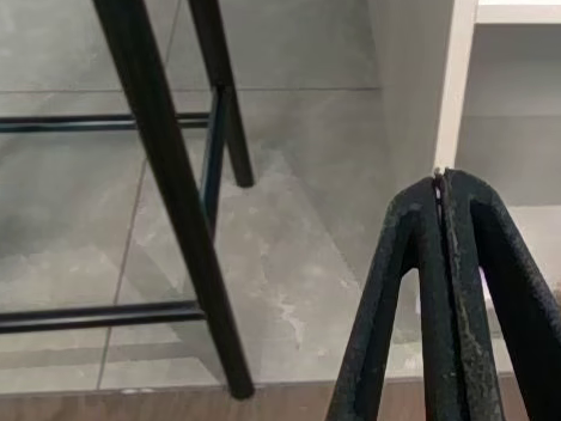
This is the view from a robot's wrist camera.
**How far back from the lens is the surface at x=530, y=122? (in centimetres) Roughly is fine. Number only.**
105

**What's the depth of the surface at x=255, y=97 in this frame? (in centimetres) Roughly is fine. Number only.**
132

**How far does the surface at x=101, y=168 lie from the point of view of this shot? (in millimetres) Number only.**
1201

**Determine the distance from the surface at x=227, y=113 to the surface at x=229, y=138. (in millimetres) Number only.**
75

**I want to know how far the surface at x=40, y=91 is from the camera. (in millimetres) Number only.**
1354

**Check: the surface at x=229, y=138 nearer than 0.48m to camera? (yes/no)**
No

